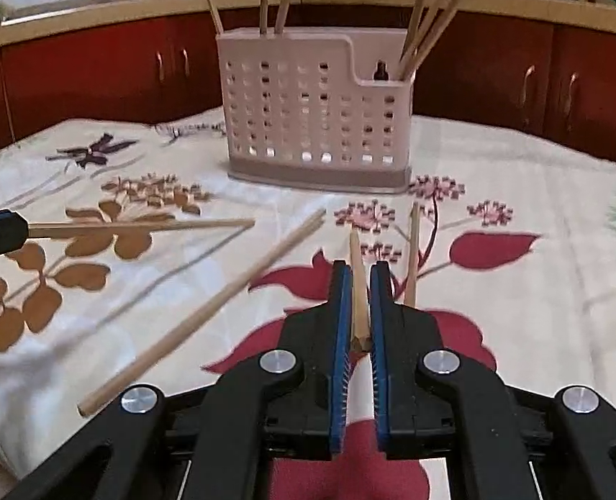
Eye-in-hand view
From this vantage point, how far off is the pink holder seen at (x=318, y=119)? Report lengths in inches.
15.1 in
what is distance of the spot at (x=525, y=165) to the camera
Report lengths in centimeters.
44.6 cm
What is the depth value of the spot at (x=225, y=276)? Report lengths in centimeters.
31.2 cm
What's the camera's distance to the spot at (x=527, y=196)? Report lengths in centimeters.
38.5 cm
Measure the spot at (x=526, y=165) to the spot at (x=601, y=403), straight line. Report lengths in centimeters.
44.3 cm
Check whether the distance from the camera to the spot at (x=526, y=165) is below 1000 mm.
yes
